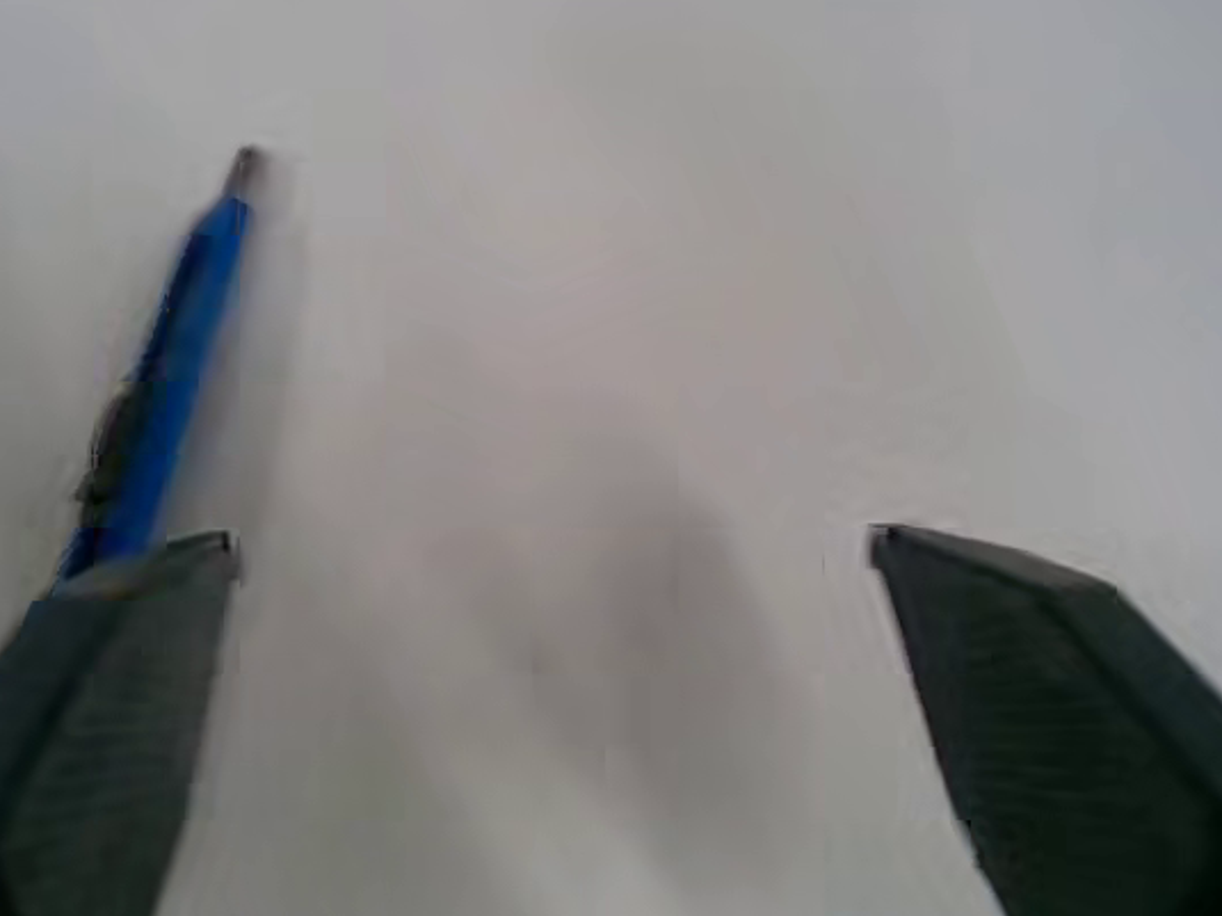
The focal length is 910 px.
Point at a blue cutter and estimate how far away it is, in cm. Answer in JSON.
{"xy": [154, 375], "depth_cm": 14.9}
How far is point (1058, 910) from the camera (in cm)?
6.9
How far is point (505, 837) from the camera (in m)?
0.115
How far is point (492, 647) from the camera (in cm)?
12.8
